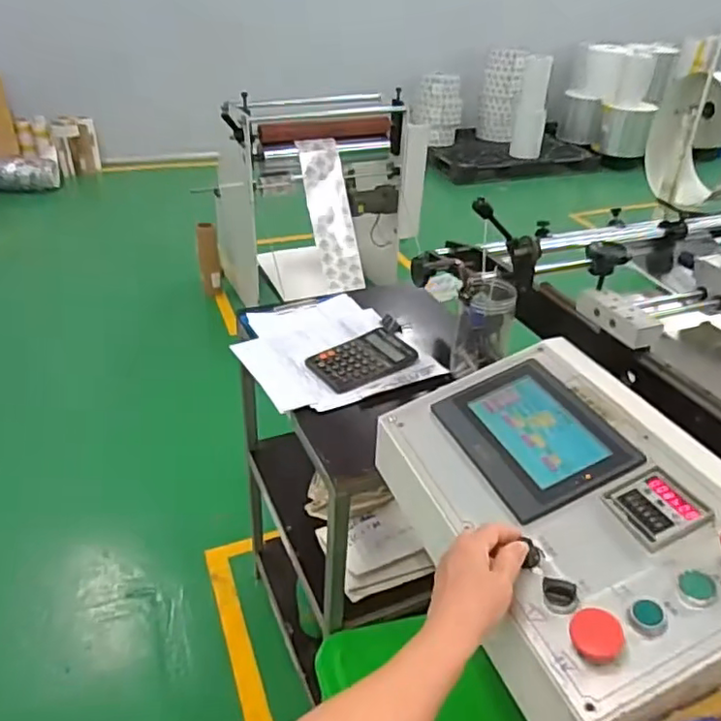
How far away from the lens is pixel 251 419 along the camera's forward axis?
1380mm

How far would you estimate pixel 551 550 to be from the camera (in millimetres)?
587

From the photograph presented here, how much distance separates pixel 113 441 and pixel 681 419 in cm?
156.2

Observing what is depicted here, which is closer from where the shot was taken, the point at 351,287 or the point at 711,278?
the point at 711,278

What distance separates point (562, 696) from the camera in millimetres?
488

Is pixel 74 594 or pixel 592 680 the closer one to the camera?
pixel 592 680

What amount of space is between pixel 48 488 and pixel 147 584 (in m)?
0.373

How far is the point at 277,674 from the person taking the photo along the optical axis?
146.1 centimetres

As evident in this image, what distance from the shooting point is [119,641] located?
152.7 cm

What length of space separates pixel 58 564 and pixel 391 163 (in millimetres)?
2082

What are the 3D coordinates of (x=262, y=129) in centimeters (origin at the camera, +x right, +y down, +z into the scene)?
(-40.7, -95.7, 253.9)

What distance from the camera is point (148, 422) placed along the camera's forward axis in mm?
1898

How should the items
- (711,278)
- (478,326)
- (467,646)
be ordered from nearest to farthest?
(467,646) < (711,278) < (478,326)

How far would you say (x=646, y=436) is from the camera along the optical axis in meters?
0.660

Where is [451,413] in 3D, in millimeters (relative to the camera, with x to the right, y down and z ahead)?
(112, 65, 757)

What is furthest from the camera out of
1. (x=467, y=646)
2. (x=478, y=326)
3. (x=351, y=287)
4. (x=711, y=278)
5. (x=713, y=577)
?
(x=351, y=287)

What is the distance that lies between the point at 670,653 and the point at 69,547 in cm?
156.8

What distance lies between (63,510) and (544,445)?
4.737 feet

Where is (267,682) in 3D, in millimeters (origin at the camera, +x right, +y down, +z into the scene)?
(-218, 761, 1448)

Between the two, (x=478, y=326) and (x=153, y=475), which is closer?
(x=478, y=326)

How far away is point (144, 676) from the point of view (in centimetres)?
146.0

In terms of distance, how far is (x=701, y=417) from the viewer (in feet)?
2.313

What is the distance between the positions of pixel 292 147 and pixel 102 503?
1.638m
